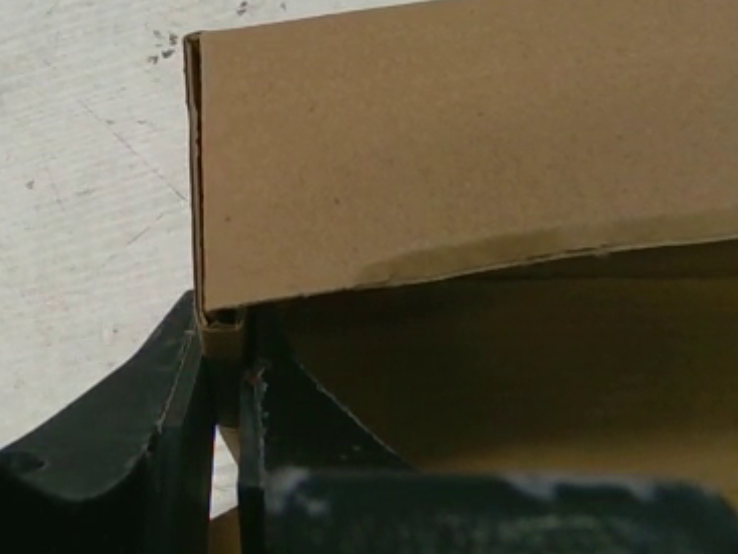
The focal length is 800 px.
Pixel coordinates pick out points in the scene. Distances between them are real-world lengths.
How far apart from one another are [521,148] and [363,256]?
1.07 inches

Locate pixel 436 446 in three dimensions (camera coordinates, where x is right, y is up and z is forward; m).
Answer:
(0.014, -0.037, 0.181)

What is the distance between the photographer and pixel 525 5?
0.126m

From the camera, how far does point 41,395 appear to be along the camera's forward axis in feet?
0.637

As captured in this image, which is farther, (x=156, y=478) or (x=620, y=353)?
(x=620, y=353)

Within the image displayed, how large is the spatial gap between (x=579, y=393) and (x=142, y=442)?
12.6 cm

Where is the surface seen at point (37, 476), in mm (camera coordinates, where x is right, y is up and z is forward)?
(-28, -17, 65)

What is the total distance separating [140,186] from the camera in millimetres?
212

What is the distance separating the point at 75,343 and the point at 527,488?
0.184m

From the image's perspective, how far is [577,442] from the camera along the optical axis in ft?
0.597

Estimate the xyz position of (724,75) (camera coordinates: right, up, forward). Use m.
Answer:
(0.049, 0.028, 0.117)

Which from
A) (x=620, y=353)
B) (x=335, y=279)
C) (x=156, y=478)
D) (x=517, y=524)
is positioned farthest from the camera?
(x=620, y=353)

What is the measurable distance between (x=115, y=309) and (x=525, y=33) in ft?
0.417

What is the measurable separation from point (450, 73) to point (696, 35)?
0.035 meters

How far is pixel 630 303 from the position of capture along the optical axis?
0.630 feet

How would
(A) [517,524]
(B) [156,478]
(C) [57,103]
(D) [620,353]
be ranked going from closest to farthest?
1. (A) [517,524]
2. (B) [156,478]
3. (D) [620,353]
4. (C) [57,103]

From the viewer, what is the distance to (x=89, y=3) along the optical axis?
0.232 meters

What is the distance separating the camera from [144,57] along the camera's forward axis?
0.738 ft

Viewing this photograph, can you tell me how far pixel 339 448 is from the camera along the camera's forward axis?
8.0 cm

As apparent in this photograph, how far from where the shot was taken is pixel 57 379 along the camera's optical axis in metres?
0.195

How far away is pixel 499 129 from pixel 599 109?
0.56 inches

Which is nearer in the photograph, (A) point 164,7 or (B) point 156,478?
(B) point 156,478

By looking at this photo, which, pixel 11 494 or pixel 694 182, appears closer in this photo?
pixel 11 494
